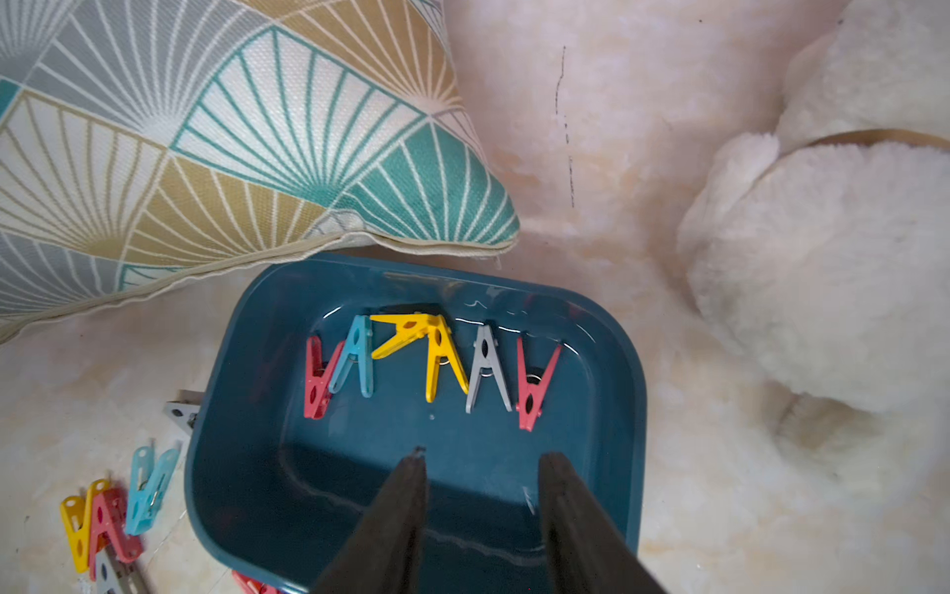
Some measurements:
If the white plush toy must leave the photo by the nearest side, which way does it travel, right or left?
Right

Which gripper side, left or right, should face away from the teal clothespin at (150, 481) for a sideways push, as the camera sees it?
Right

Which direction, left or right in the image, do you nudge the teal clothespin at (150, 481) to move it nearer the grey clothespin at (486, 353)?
Right

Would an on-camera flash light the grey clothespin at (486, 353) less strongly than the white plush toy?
Yes

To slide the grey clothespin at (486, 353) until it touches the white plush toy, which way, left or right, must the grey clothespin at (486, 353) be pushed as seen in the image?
Right

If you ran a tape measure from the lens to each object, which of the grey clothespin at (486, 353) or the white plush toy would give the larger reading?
The grey clothespin

